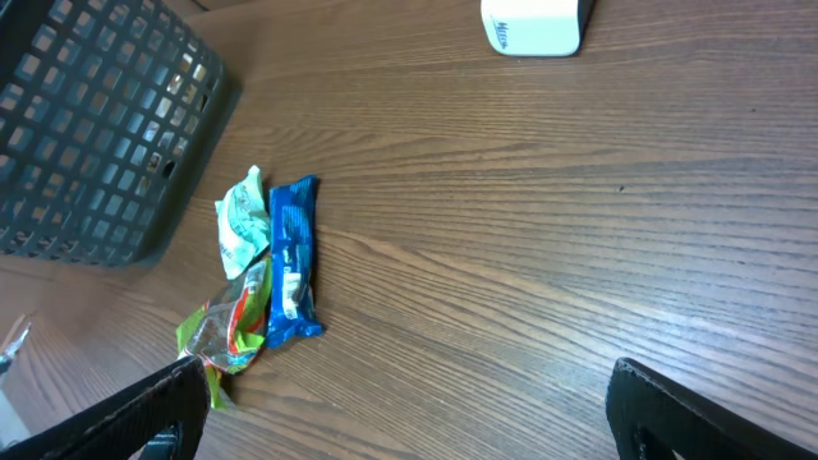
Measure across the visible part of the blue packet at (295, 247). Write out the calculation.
True size ≈ 16.9 cm
Opposite edges: (295, 184), (295, 334)
Size in the image = 334 - 184 = 150 px
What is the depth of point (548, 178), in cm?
35.5
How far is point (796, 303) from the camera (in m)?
0.250
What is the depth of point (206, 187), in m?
0.622
